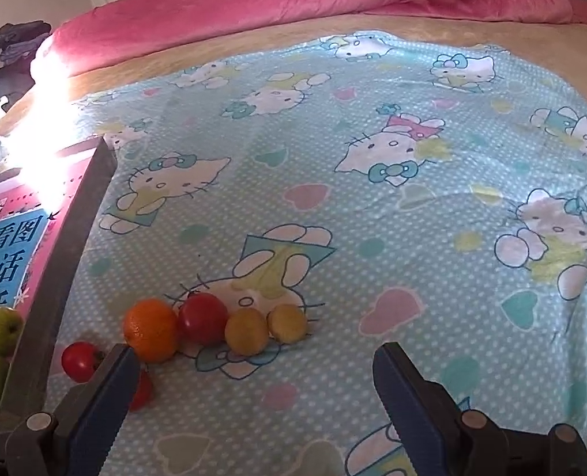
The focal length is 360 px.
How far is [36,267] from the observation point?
0.260 meters

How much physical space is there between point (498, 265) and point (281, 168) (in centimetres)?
19.4

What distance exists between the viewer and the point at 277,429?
0.163 meters

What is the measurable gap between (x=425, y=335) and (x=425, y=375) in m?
0.024

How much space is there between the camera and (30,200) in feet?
1.108

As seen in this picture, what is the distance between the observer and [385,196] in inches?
10.44

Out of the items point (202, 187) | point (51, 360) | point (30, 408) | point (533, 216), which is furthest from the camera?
point (202, 187)

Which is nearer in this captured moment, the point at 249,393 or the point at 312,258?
the point at 249,393

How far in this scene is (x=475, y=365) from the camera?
163 millimetres

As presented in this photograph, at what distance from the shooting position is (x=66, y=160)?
0.352 metres

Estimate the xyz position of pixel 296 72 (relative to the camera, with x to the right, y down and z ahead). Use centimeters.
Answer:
(0.7, -22.4, 44.4)

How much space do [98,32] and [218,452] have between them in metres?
0.936

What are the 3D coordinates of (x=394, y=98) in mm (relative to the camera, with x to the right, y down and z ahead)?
(115, -155, 363)

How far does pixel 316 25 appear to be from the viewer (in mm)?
604

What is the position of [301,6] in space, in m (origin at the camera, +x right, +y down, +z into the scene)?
(0.029, -0.489, 0.633)

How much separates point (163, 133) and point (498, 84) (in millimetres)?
426

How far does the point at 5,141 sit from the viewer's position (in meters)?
0.508

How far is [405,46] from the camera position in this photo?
43.3 cm

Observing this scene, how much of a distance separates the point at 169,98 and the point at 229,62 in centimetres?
12.0

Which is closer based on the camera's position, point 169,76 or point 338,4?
point 169,76

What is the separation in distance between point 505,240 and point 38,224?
0.425 meters

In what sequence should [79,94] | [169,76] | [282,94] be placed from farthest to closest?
1. [79,94]
2. [169,76]
3. [282,94]
